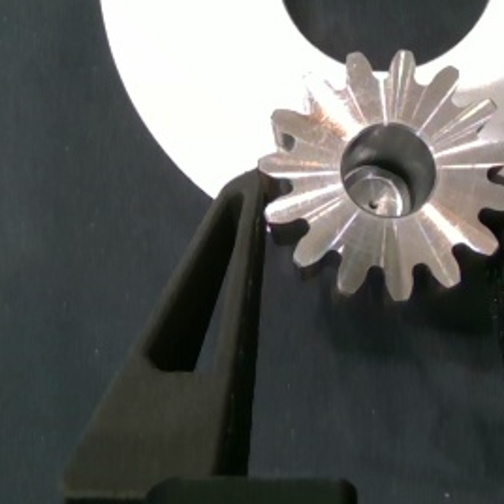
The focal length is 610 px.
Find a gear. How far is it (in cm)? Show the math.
Position in the image: (384, 162)
Endpoints: (296, 259), (472, 103)
Size in the image = √((472 - 296)² + (259 - 103)²) = 235 px
True size ≈ 4.1 cm
Distance = focal length · true size / size in the image = 610 · 4.1 / 235 = 10.6 cm
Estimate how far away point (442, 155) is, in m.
0.104
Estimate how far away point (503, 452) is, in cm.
15.7
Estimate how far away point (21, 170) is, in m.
0.161
